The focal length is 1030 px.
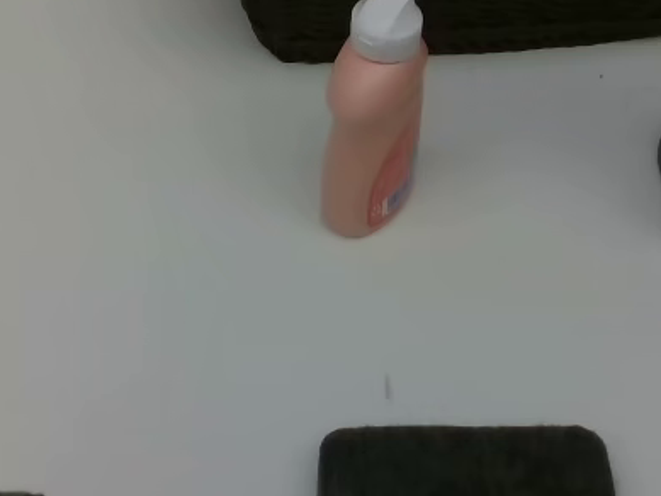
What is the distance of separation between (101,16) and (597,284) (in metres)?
0.29

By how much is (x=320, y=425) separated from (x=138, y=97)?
202 mm

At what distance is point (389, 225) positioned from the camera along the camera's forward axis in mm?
464

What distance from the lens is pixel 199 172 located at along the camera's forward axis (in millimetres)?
479

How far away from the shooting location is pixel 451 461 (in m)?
0.38

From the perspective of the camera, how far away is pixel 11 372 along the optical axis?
0.41m

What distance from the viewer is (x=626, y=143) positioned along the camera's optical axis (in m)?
0.50

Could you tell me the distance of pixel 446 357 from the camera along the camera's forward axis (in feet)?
1.37

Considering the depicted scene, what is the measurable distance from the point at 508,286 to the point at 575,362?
0.148 feet

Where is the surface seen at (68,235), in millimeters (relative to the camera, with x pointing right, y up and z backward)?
(-114, 5, -453)

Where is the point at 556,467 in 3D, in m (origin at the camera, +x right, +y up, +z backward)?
(0.085, -0.082, -0.383)

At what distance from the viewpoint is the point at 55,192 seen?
1.536ft

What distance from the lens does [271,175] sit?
48.0 cm

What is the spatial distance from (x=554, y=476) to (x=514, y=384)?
0.145ft

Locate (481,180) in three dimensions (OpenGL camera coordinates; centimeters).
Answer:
(7.1, 3.2, -48.3)

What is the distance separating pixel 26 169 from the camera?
0.48 m

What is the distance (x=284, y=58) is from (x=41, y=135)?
12.4 cm

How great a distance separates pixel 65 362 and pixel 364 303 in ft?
0.41
